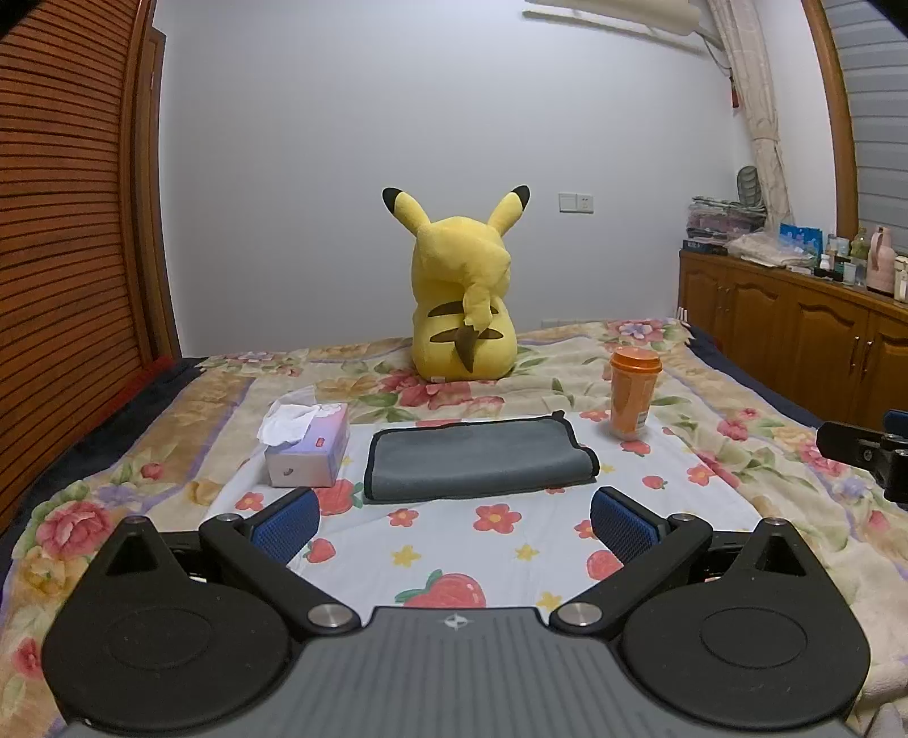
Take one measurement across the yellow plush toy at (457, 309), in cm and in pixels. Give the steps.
Real size ≈ 36.3 cm
Edge pixels: (456, 216), (459, 380)
Size in pixels = √((459 − 456)² + (380 − 216)²) = 164 px
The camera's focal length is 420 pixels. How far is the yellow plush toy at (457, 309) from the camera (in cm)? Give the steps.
Distance = focal length × real size / size in pixels = 420 × 36.3 / 164 = 93.0 cm
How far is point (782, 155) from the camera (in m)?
1.29
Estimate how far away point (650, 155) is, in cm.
169.0
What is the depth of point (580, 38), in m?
1.45
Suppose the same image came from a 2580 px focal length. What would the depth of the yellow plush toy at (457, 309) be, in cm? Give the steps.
Distance = focal length × real size / size in pixels = 2580 × 36.3 / 164 = 571.1 cm
